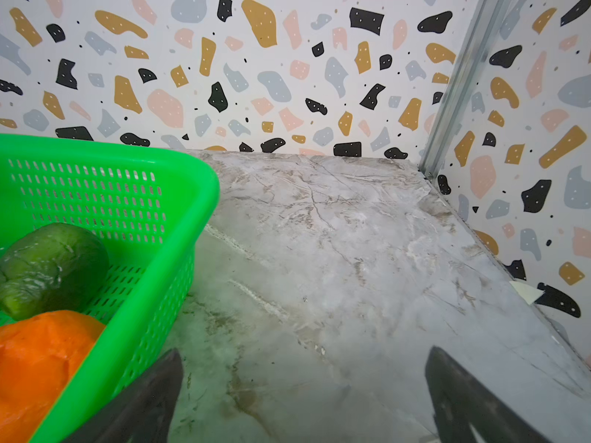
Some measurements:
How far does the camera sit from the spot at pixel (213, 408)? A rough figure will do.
Maybe 17 centimeters.

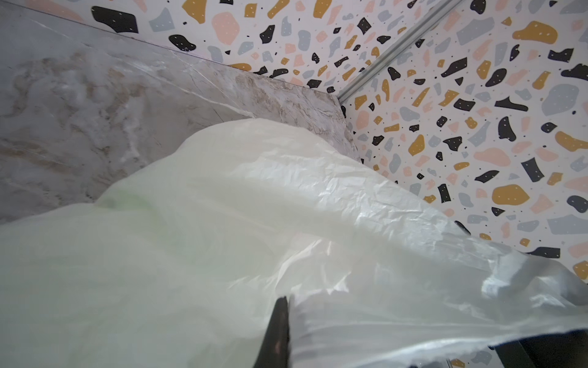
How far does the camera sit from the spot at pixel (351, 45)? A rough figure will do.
Maybe 58 centimeters.

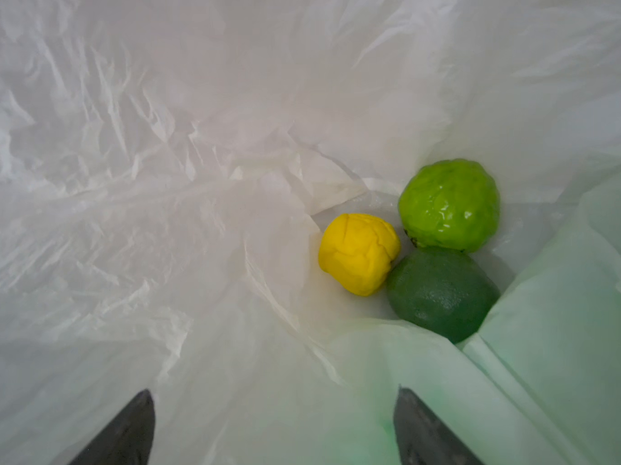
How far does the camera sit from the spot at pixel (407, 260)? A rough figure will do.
Maybe 25 centimeters.

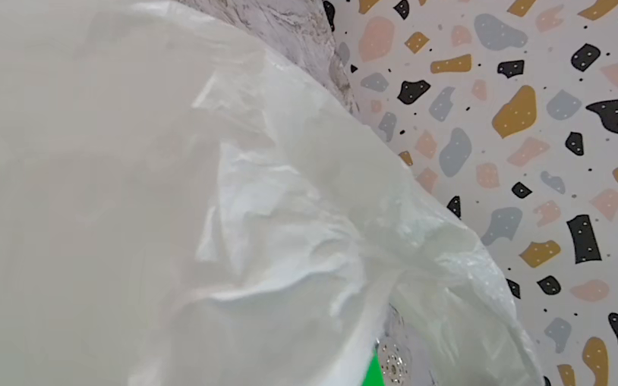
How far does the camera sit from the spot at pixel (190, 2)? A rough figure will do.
Maybe 54 centimeters.

